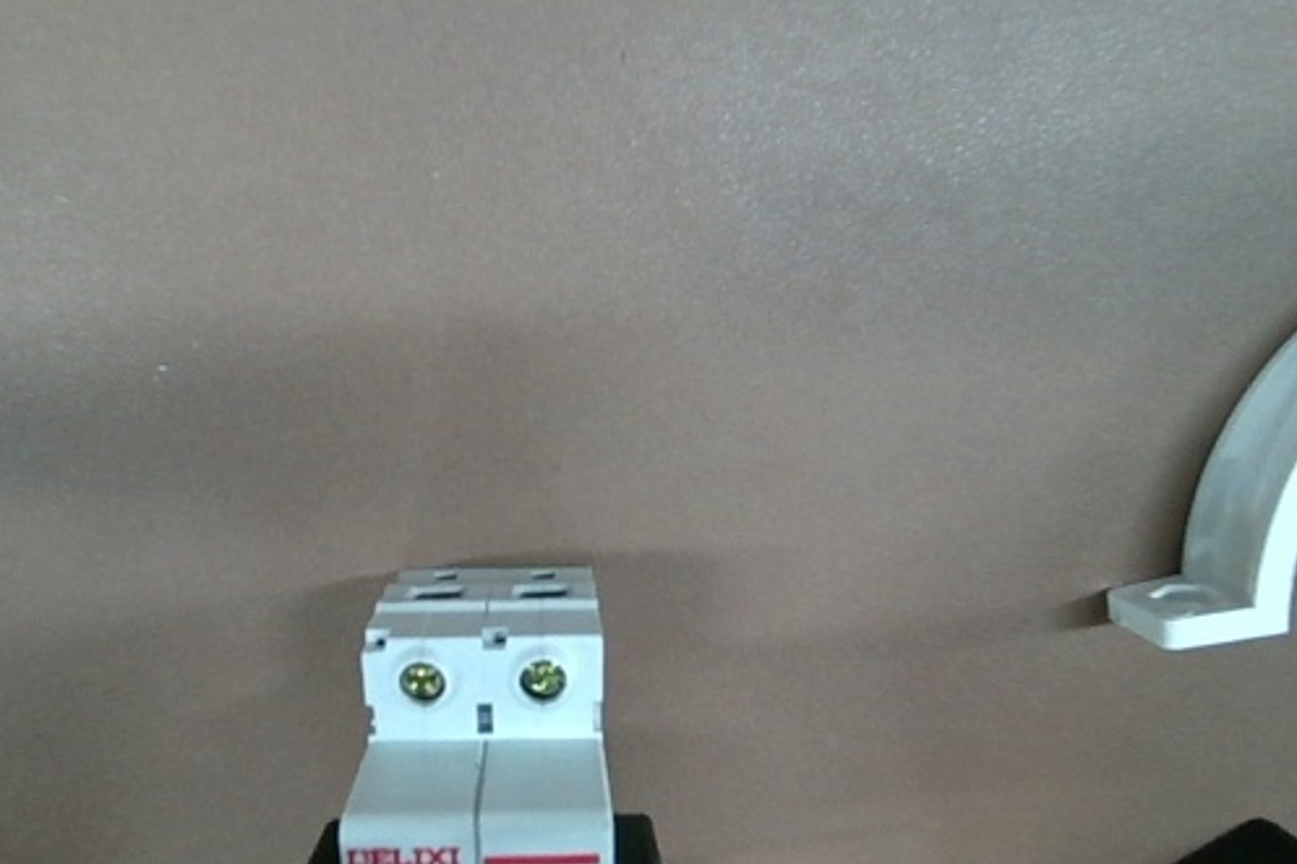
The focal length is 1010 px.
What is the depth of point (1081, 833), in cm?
20.4
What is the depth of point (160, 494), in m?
0.18
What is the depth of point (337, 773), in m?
0.20
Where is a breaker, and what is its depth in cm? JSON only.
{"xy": [476, 826], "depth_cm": 13.3}
